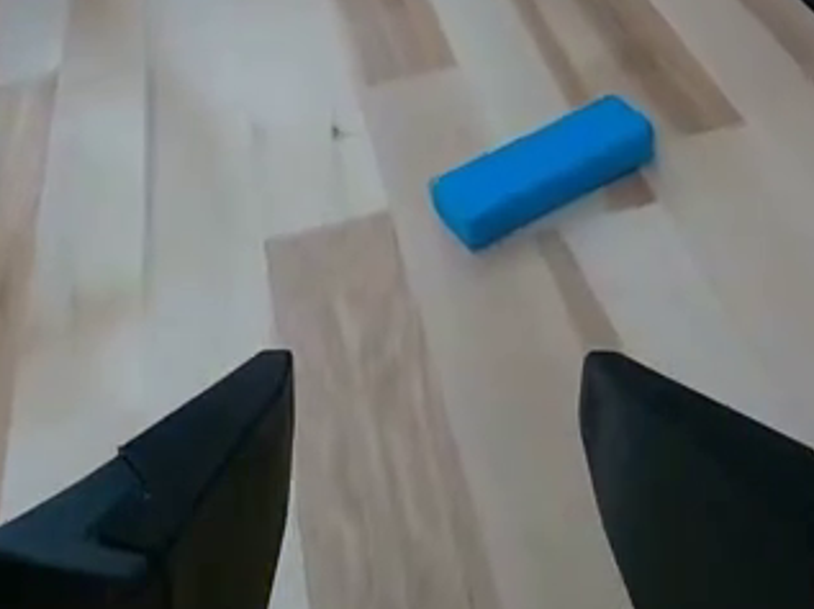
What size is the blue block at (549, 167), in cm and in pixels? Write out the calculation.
Physical span ≈ 7.7 cm
Opposite edges: (444, 220), (644, 120)
Apparent span = √((644 - 444)² + (220 - 120)²) = 224 px
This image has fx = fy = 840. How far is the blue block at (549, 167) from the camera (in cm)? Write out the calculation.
Distance from the camera = focal length · physical span / apparent span = 840 · 7.7 / 224 = 28.9 cm
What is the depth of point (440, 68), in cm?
34.6
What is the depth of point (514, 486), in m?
0.22
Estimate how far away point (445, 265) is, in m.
0.27
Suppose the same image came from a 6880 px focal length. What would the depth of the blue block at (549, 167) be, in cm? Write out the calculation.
Distance from the camera = focal length · physical span / apparent span = 6880 · 7.7 / 224 = 236.5 cm
